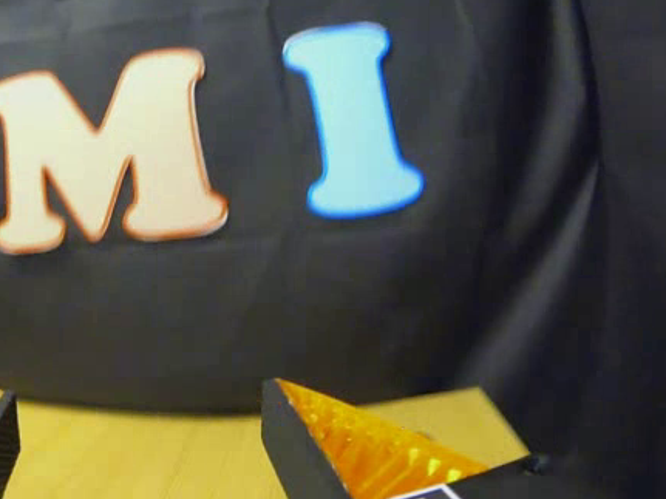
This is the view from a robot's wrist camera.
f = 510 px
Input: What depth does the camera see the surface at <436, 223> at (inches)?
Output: 29.8 inches or so.
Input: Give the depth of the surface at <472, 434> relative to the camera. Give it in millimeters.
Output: 670 millimeters or so.
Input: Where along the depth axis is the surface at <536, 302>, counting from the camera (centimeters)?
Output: The camera is 83.8 centimeters from the surface at <536, 302>.
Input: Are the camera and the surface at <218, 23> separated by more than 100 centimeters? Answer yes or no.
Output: No.
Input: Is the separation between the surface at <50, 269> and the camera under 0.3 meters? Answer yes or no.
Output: No.
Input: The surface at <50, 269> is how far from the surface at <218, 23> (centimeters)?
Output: 50.9 centimeters
